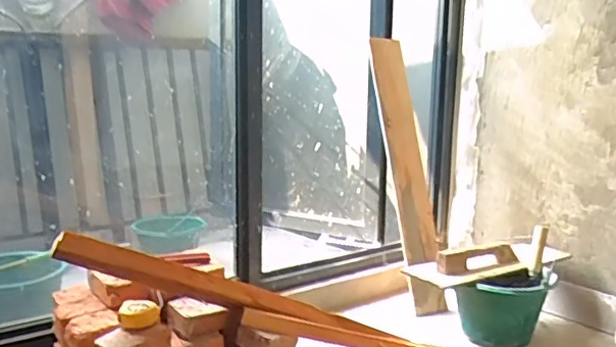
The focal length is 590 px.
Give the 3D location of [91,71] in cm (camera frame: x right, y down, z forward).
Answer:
(-74.7, -35.0, 201.9)

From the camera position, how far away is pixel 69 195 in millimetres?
2019

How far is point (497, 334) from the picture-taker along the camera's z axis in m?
1.437

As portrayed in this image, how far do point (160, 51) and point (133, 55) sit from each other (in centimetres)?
9.5

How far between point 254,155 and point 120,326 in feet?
1.784

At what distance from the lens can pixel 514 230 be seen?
1.760 m

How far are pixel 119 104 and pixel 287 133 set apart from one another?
0.678 meters

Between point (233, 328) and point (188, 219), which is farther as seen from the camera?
point (188, 219)

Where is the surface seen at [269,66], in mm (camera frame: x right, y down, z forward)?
(-117, -326, 1792)

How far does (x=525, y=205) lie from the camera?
1.744 m

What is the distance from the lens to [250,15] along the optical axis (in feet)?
4.326

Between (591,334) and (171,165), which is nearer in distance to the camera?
(591,334)

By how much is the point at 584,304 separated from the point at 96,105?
5.514 ft

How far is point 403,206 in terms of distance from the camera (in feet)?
5.383

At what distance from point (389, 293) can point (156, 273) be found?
858 mm

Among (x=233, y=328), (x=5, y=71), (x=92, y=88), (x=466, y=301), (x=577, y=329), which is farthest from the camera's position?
(x=92, y=88)

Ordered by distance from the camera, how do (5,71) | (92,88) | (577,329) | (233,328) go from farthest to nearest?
(92,88) > (5,71) > (577,329) > (233,328)

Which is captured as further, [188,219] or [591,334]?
[188,219]

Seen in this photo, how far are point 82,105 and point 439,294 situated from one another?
4.413ft

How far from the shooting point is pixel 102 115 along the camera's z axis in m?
2.089

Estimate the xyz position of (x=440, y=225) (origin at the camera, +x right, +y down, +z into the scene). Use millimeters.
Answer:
(407, 159, 1807)

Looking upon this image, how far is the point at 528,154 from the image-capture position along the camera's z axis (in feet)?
5.486

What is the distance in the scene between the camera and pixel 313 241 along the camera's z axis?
2.336 m
